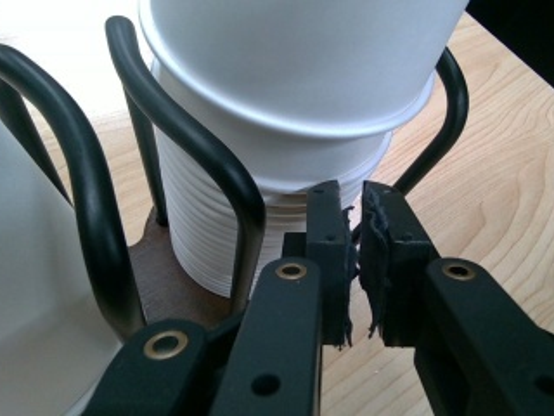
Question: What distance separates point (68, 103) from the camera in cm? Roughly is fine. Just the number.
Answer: 7

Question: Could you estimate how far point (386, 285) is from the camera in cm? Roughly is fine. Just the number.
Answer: 8

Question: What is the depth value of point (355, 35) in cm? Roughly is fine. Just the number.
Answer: 7

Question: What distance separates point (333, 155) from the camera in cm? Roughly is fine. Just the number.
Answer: 8

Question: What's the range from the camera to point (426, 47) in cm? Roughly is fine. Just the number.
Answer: 8

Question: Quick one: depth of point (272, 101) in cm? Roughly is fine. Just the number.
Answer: 7

